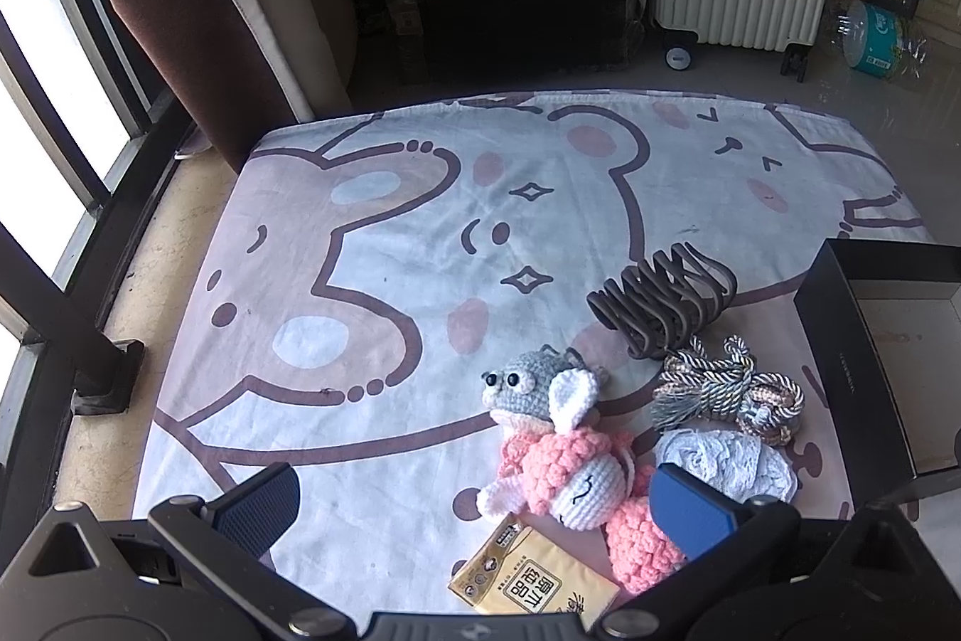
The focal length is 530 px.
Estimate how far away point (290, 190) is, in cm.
48.7
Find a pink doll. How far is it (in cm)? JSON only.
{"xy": [576, 475], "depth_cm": 26.1}
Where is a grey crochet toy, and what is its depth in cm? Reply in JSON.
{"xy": [517, 391], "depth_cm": 29.2}
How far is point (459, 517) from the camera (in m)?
0.30
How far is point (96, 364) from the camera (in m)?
0.42
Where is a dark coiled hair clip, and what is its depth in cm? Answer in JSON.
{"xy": [667, 298], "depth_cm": 31.9}
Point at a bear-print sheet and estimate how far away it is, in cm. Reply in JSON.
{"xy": [387, 257], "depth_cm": 42.0}
